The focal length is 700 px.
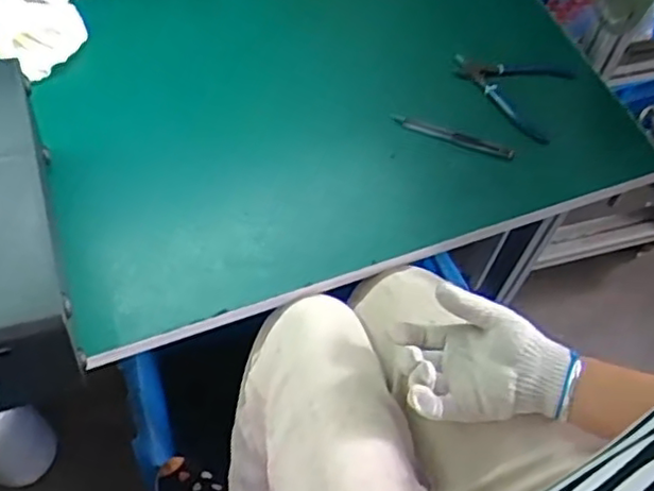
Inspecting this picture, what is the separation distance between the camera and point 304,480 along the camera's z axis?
59.0 centimetres

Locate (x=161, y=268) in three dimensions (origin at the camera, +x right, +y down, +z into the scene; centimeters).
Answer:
(-16.4, 2.3, 69.3)

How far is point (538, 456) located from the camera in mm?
620

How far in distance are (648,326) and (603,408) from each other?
3.471 ft

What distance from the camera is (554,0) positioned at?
144.3 centimetres

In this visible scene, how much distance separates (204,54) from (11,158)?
0.543m

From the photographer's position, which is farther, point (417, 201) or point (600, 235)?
point (600, 235)

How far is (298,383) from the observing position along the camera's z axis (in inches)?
24.94

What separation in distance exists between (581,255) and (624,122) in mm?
655

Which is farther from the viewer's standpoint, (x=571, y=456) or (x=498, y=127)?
(x=498, y=127)

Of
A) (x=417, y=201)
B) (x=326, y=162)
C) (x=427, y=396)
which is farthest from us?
(x=326, y=162)

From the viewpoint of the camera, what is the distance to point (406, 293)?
0.696 meters

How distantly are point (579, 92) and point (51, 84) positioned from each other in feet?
2.027

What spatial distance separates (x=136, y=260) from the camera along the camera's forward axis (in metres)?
0.694

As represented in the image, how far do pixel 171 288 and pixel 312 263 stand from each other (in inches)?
5.58

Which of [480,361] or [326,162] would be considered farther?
[326,162]

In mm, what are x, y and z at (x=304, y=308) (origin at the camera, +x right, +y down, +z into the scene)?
(-22, 62, 682)

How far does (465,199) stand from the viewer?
0.758 metres

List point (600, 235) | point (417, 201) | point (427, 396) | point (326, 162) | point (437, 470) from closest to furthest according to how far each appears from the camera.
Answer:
point (427, 396)
point (437, 470)
point (417, 201)
point (326, 162)
point (600, 235)

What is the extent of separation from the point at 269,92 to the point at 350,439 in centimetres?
69.6

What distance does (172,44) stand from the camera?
3.362 feet

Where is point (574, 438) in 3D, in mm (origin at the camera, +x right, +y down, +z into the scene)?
(220, 171, 620)

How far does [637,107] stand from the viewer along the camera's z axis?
1.160 metres
